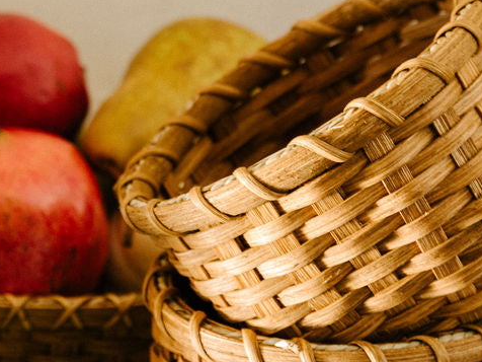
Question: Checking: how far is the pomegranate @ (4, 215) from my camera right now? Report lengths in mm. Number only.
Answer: 541

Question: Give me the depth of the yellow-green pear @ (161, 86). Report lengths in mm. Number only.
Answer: 622

